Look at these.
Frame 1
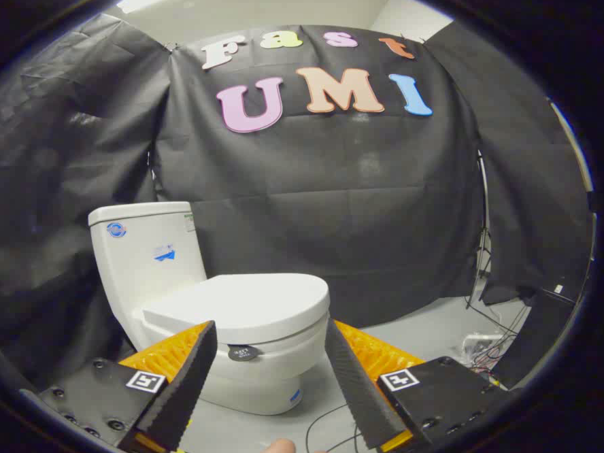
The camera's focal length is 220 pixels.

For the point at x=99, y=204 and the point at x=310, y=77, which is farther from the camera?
point at x=310, y=77

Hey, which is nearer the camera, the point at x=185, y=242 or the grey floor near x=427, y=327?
point at x=185, y=242

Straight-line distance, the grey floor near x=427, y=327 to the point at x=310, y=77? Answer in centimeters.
128.5

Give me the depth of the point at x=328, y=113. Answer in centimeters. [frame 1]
77.4

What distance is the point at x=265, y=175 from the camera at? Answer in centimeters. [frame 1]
81.7

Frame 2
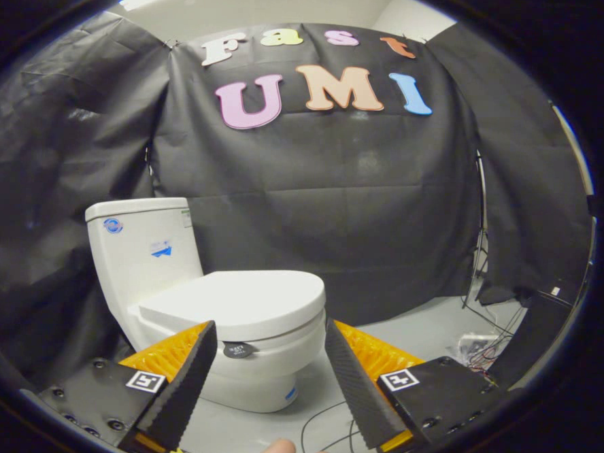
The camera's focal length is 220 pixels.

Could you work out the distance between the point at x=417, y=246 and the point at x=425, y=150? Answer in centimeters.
45.4

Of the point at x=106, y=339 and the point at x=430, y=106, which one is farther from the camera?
point at x=430, y=106

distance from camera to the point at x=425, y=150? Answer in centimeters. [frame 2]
77.1

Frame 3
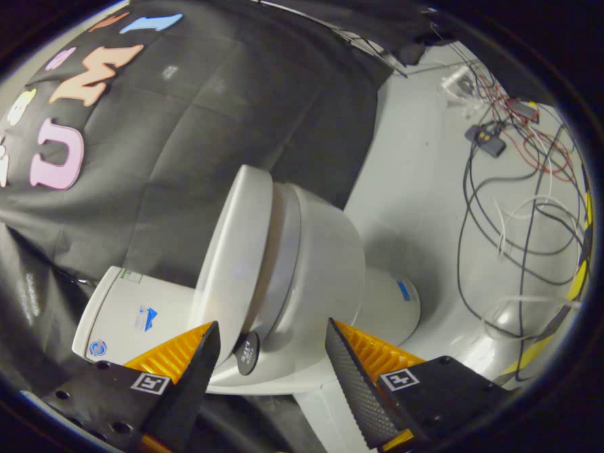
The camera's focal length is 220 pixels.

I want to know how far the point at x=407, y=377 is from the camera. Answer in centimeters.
6.6

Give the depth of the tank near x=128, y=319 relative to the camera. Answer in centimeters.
34.3

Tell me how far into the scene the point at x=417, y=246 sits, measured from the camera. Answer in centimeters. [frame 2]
82.9

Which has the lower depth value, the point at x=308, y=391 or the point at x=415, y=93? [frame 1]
point at x=308, y=391

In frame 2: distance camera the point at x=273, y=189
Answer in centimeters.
81.7

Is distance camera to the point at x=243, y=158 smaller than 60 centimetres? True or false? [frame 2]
False

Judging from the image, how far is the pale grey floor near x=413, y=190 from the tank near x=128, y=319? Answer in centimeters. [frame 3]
79.7

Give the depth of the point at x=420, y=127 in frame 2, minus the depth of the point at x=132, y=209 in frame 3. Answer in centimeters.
17.9

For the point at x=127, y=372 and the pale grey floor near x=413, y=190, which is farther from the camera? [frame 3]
pale grey floor near x=413, y=190

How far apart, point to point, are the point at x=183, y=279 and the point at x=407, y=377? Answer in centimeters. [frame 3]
84.0

